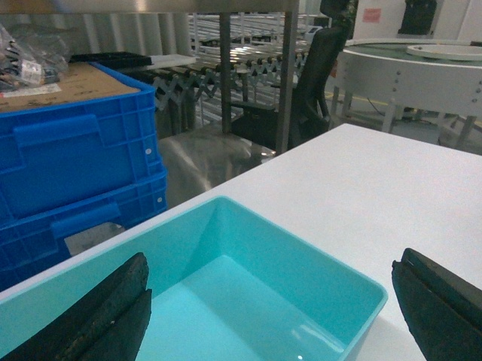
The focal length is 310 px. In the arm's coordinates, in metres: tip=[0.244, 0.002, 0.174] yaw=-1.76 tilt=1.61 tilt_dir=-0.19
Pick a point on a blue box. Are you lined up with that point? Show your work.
Blue box: at (249, 301)
Going straight down, the gripper lands: below the picture
Gap right in the picture ≈ -0.006 m
Gap up in the picture ≈ 0.190 m
Picture right, in the arm's axes = (cos(yaw), sin(yaw)) = (cos(-1.76), sin(-1.76)) = (-0.188, -0.982)
Picture up, in the arm's axes = (-sin(yaw), cos(yaw)) = (0.982, -0.188)
Move = gap right × picture right + gap up × picture up = -0.006 × (-0.188, -0.982) + 0.190 × (0.982, -0.188) = (0.188, -0.030) m
New position = tip + move = (0.244, 0.002) + (0.188, -0.030) = (0.432, -0.028) m
Distance to move = √(0.188² + (-0.030)²) = 0.190 m
Lined up (within 0.02 m)? 0.190 ≥ 0.02, so no
